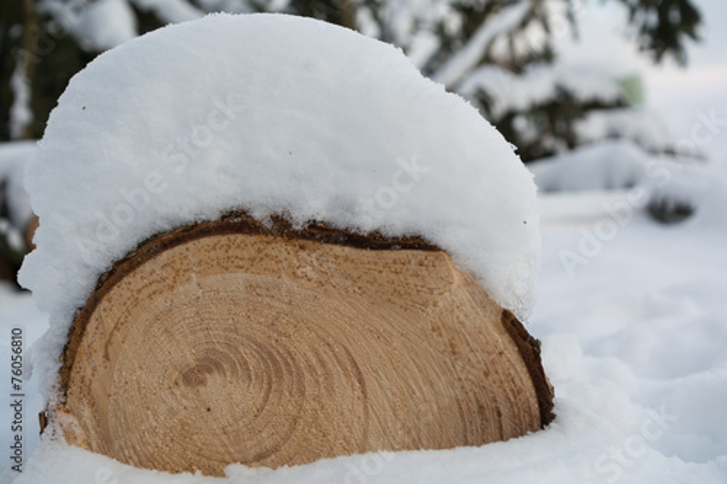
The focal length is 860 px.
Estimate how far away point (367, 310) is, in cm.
63.9
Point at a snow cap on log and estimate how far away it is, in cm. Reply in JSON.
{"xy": [268, 154], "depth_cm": 63.3}
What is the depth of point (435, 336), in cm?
63.9
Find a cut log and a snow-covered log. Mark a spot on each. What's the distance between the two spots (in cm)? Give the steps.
Cut log: at (291, 352), depth ≈ 64.7 cm
Snow-covered log: at (278, 255), depth ≈ 62.8 cm
Offset in the image plane ≈ 7.4 cm
Depth offset = 64.7 - 62.8 = 1.9 cm
Straight-line distance = sqrt(offset in the image plane^2 + depth offset^2) = sqrt(7.4^2 + 1.9^2) = 7.6 cm
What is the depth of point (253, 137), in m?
0.634
